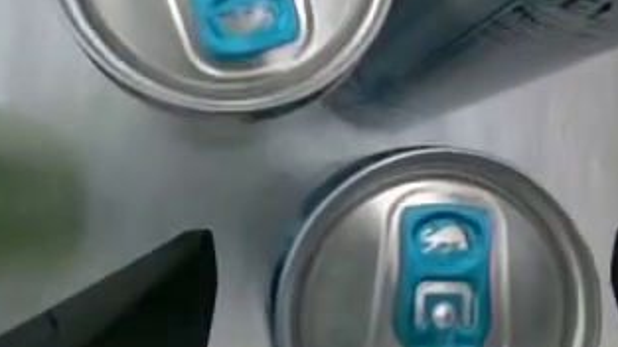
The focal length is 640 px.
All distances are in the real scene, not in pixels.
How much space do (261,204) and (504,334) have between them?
13.5 cm

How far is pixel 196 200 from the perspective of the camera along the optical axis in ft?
0.75

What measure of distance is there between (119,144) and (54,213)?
4.0 cm

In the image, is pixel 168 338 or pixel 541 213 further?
pixel 541 213

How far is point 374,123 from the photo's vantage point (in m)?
0.22

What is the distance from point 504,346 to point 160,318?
57 mm

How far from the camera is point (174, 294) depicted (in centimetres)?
8.8

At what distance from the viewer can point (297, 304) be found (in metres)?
0.10

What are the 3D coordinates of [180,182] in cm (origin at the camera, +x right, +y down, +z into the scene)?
(-4.4, 0.3, 22.7)

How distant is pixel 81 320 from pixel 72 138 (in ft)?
0.53

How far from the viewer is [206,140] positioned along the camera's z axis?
228 mm

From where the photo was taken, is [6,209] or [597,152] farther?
[597,152]

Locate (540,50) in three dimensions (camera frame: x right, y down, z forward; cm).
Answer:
(4.2, -2.2, 11.3)

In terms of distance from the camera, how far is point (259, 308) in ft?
0.75

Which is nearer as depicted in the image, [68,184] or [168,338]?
[168,338]

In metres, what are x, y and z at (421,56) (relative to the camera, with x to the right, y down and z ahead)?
(0.025, -0.026, 0.141)

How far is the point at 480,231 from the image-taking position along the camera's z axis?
4.12 inches

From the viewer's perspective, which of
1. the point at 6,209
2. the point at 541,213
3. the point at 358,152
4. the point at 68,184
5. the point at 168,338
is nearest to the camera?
the point at 168,338

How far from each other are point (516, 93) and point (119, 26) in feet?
0.59

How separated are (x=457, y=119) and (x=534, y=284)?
0.14m

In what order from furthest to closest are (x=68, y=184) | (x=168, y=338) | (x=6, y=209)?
(x=68, y=184)
(x=6, y=209)
(x=168, y=338)

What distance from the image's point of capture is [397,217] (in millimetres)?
106

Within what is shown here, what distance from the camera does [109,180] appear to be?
0.22 metres
